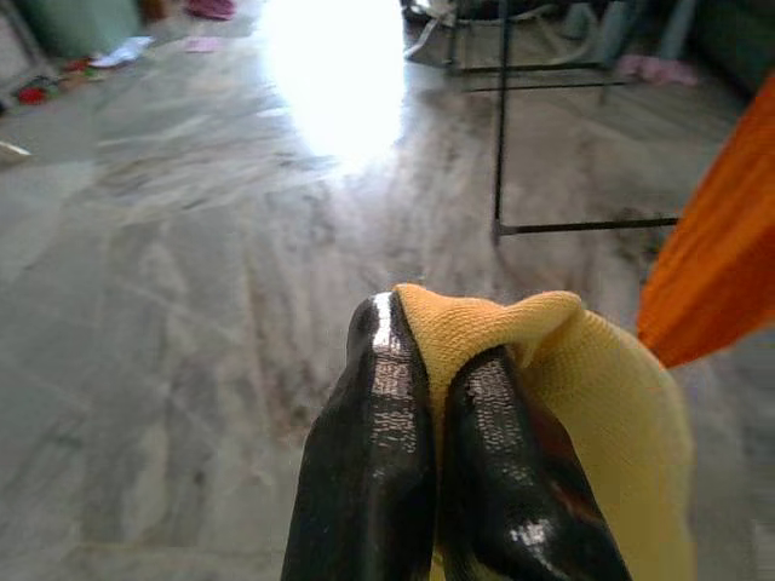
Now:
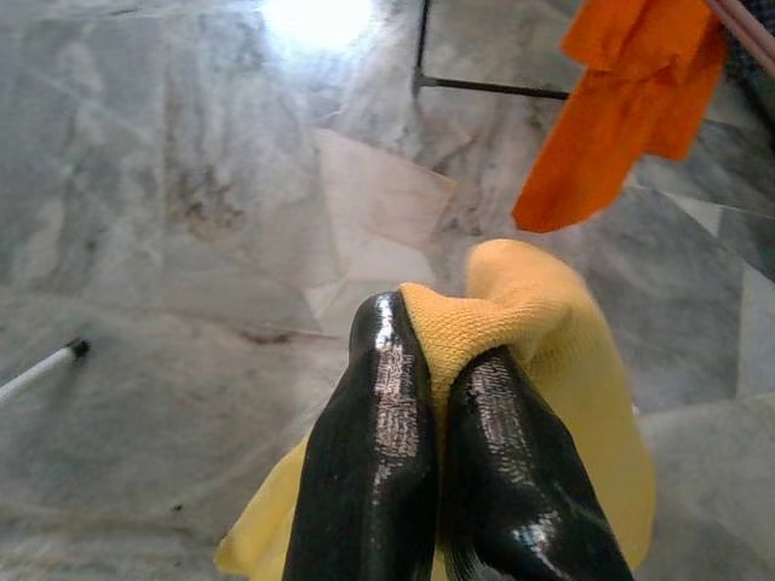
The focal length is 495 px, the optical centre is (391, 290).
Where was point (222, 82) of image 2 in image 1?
[300, 263]
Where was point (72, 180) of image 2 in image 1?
[170, 400]
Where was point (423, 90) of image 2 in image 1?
[502, 239]
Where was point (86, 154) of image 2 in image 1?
[180, 366]
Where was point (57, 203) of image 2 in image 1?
[159, 430]
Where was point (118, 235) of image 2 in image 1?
[224, 459]
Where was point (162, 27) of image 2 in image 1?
[233, 213]
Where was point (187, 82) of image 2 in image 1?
[266, 269]
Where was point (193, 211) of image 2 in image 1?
[297, 418]
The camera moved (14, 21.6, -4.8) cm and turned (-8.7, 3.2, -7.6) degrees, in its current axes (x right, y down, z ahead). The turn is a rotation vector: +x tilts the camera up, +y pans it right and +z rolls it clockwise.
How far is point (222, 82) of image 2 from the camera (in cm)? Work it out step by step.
In image 1: (300, 263)
Lens distortion: small
With the camera's turn undone = (300, 263) rotated by (8.7, -3.2, 7.6) degrees = (278, 172)
Shift in y = 172 − 82 = 90 px
Pixels from centre = 172 − 290 = -118 px
Depth = (focal length × move down − pixels from centre × move ahead) ÷ shift = (495 × 21.6 − (-118) × (-4.8)) ÷ 90 = (10692 − 566.4) ÷ 90 = 10125.6 ÷ 90 = 112.5 cm
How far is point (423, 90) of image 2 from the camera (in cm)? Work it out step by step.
In image 1: (502, 239)
Lens distortion: small
With the camera's turn undone = (502, 239) rotated by (8.7, -3.2, 7.6) degrees = (487, 176)
Shift in y = 176 − 90 = 86 px
Pixels from centre = 176 − 290 = -114 px
Depth = (focal length × move down − pixels from centre × move ahead) ÷ shift = (495 × 21.6 − (-114) × (-4.8)) ÷ 86 = (10692 − 547.2) ÷ 86 = 10144.8 ÷ 86 = 118.0 cm
